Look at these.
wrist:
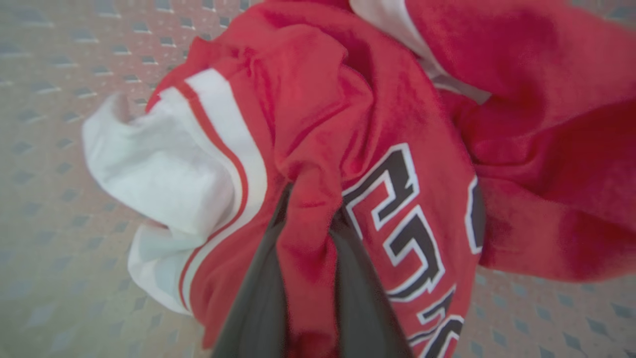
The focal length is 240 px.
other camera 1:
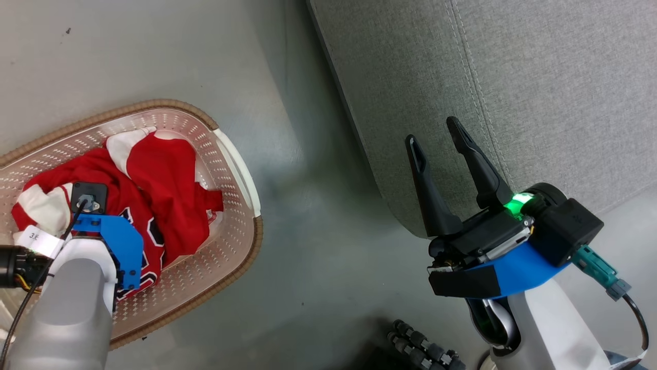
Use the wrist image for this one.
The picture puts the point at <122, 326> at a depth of 10.5 cm.
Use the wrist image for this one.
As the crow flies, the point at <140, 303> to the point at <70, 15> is 21.4 cm.
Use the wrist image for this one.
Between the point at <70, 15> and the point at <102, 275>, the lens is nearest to the point at <102, 275>.
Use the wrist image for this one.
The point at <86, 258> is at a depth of 10.4 cm.
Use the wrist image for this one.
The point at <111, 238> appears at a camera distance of 11.3 cm.
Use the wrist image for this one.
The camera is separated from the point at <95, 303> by 10.1 cm.
